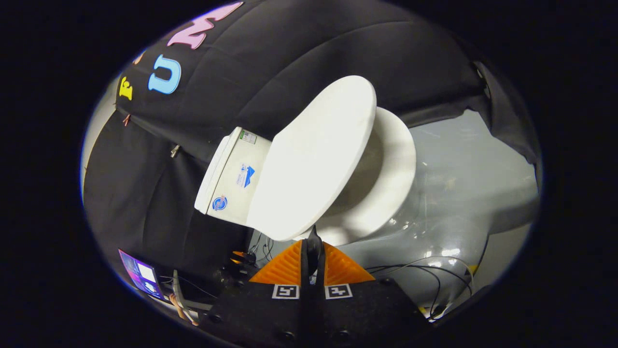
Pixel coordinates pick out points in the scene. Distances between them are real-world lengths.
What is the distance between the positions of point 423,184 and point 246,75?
0.81 meters

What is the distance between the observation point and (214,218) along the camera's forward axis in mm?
1112

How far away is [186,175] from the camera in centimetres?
97.3

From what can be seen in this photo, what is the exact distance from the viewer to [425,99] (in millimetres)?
437

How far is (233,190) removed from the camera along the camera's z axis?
0.46 meters

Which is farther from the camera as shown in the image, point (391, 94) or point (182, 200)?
point (182, 200)

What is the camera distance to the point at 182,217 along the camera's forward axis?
35.21 inches

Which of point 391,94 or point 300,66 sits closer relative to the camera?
point 300,66

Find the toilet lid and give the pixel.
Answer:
(314,154)

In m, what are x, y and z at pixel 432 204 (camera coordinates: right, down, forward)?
(0.380, 0.088, 0.394)

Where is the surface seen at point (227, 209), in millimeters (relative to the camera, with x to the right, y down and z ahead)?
(-273, 105, 447)

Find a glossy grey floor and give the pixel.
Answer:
(463,165)

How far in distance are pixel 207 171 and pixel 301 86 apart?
21.39 inches

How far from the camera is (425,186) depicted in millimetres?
433

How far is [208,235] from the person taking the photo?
1046mm

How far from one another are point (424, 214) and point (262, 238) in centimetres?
120.0

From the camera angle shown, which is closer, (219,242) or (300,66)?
(300,66)

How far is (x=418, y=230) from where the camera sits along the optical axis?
1.321 feet

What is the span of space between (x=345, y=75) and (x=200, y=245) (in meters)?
1.58
